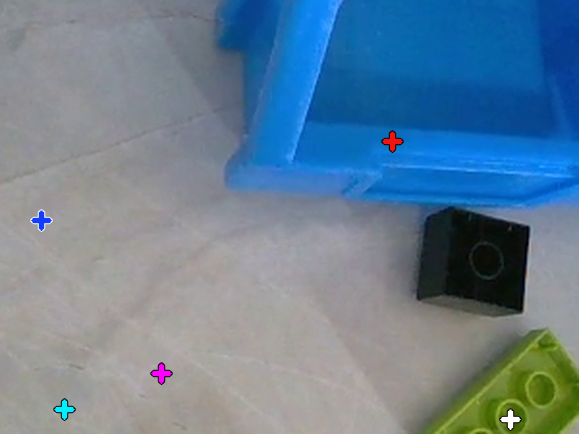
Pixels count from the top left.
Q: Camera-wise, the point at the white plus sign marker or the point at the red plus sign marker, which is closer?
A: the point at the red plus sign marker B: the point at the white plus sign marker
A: A
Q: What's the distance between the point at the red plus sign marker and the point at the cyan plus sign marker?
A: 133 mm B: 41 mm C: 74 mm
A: A
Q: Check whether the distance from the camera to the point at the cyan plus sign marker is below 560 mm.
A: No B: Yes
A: B
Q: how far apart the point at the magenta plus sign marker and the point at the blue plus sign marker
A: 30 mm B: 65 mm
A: B
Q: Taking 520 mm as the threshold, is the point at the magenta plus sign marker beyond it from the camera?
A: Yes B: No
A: B
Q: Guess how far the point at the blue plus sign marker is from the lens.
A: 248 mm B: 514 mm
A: A
